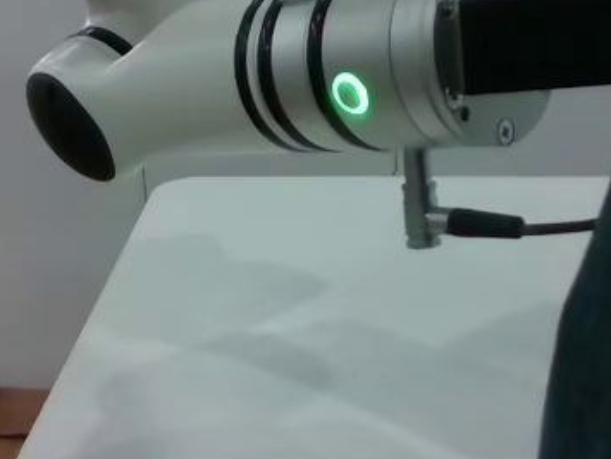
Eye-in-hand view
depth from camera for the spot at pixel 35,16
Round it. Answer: I'd estimate 59 inches.
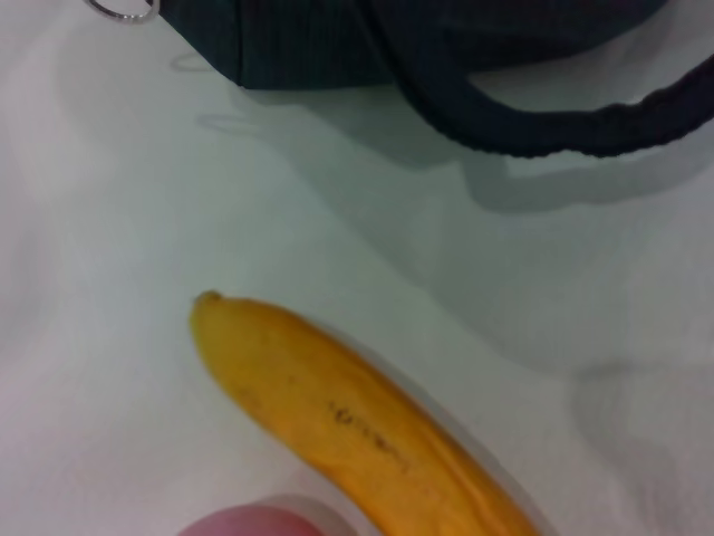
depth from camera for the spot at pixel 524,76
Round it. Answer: I'd estimate 11 inches.
